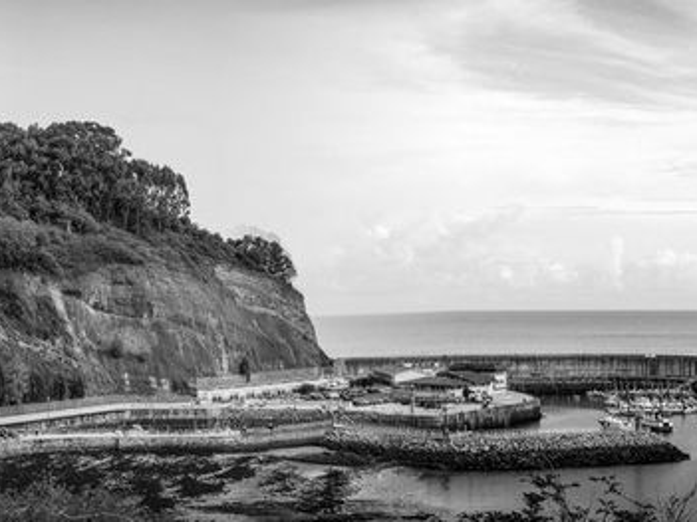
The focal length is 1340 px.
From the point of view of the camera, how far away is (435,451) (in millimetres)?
73033

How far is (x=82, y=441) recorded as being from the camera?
75.0m

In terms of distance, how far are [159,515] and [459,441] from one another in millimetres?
27734

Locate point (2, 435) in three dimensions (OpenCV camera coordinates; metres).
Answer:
(-19.50, 9.87, 74.16)

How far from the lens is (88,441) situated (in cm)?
7511

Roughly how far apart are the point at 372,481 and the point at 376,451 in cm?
859

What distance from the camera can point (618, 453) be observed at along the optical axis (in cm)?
7398

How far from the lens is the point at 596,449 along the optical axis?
74.5m

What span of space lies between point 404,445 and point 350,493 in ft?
44.8

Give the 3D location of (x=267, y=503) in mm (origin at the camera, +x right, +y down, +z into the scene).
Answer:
(-3553, 10459, 57770)

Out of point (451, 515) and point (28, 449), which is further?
point (28, 449)

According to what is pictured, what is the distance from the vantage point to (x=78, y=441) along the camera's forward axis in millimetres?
74936

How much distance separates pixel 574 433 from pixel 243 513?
29513mm

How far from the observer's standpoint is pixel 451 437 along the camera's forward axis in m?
79.2

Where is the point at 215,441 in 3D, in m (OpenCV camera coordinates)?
(-7.79, 10.53, 77.67)

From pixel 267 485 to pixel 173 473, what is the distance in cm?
586

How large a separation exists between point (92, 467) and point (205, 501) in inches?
478

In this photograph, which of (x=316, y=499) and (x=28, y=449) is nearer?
(x=316, y=499)

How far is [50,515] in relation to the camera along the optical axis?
3791 cm

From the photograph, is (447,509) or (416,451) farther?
(416,451)

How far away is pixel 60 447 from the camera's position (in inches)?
2903
